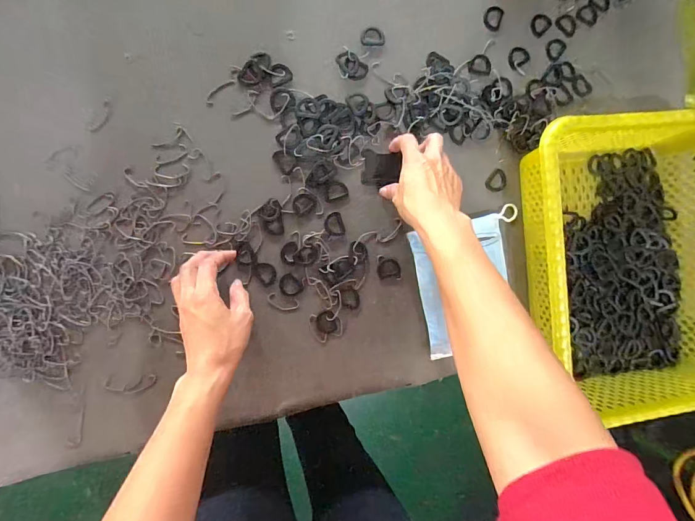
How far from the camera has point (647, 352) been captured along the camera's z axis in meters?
0.514

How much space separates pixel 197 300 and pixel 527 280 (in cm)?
40.6

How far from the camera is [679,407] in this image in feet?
1.461

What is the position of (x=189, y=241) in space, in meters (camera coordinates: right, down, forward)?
(-0.182, -0.022, 0.426)

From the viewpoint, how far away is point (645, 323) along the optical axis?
50.7 cm

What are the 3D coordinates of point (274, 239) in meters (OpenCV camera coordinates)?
(-0.087, -0.026, 0.444)

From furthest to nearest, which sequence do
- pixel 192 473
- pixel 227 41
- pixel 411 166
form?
pixel 227 41 → pixel 411 166 → pixel 192 473

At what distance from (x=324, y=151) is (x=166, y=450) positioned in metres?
0.340

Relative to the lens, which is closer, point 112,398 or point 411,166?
point 411,166

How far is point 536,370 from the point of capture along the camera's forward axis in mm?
254

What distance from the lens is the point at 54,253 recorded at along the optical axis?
403 mm

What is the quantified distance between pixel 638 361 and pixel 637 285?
108 mm

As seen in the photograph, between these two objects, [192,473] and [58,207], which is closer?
[192,473]

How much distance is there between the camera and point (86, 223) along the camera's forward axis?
0.410 meters

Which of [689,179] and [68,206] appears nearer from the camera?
[68,206]

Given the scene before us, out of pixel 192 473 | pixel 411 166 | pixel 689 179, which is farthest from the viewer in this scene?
pixel 689 179

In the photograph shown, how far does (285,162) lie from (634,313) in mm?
503

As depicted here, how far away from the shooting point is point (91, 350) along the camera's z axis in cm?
41.7

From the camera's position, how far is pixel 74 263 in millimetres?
405

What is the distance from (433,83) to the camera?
18.07 inches

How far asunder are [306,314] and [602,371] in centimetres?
41.5

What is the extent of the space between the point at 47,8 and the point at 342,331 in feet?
1.582

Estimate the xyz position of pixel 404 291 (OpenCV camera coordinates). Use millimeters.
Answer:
(72, 39, 469)
